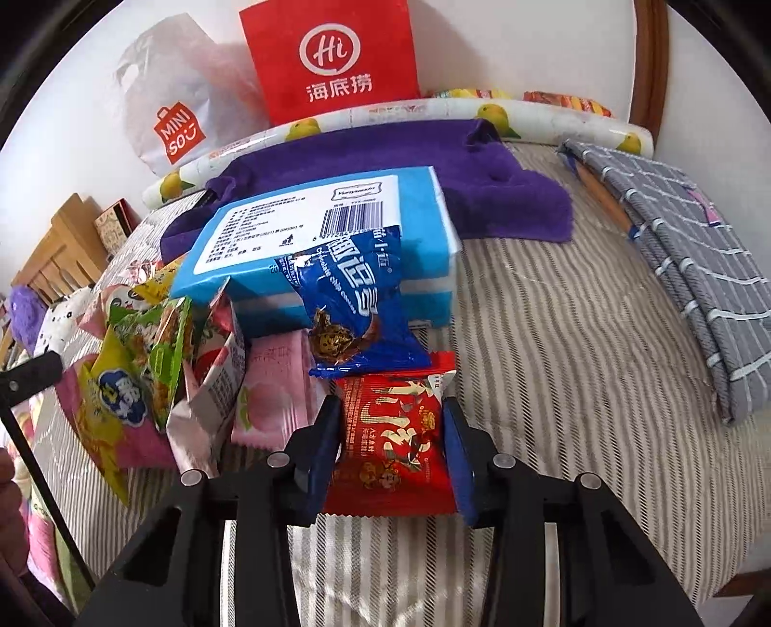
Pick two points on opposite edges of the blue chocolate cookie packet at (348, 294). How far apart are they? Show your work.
True size ≈ 5.4 cm
Edge pixels: (336, 240), (367, 371)
Apparent size = sqrt((367 - 336)^2 + (371 - 240)^2) = 135 px
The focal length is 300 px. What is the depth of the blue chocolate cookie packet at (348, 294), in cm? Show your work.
Depth = focal length * true size / apparent size = 300 * 5.4 / 135 = 12.0 cm
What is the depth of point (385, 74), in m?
0.296
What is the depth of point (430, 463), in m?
0.095
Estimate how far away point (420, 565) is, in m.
0.095
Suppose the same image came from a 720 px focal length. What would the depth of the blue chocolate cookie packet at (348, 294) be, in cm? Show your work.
Depth = focal length * true size / apparent size = 720 * 5.4 / 135 = 28.8 cm
